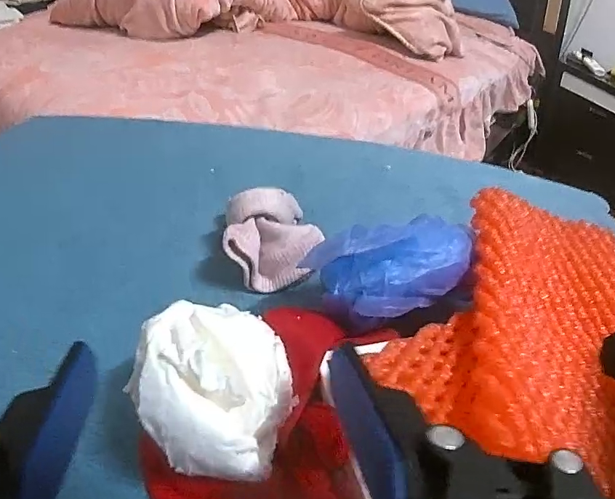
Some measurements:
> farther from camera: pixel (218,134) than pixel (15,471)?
yes
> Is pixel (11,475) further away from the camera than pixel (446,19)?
no
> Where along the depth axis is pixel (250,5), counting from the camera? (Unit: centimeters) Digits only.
91.5
